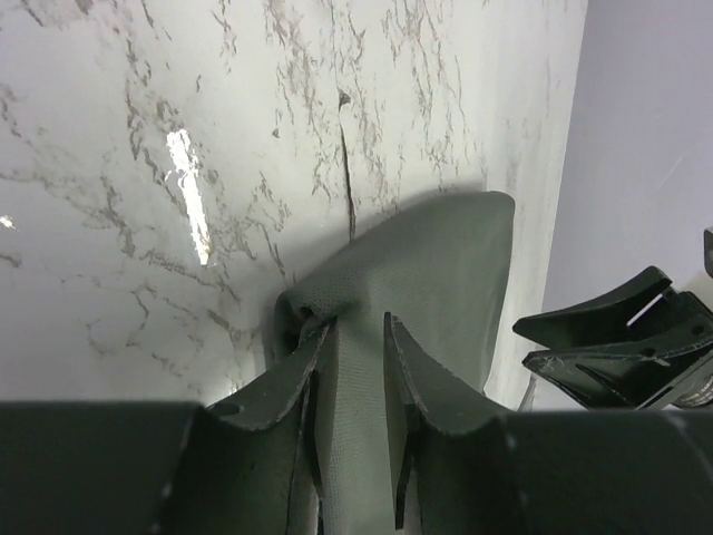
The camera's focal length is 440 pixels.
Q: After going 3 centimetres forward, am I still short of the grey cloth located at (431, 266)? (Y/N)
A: Y.
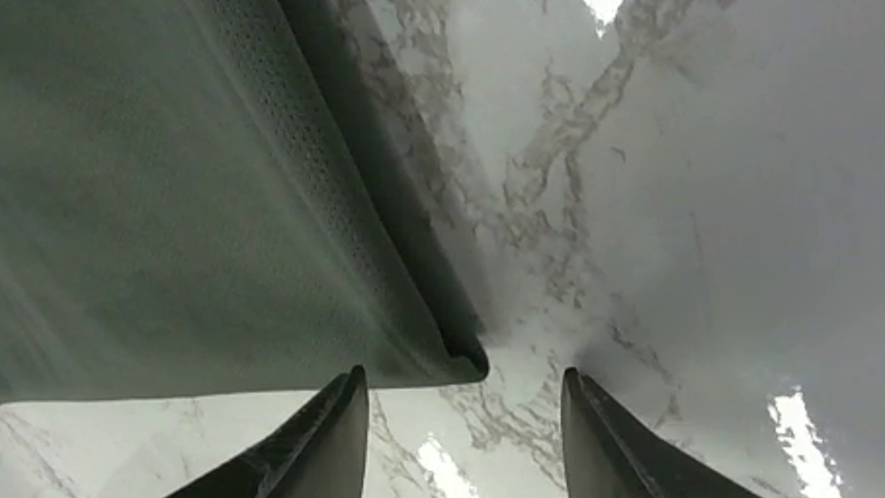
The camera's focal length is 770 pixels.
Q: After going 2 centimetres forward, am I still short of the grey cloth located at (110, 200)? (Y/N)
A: Y.
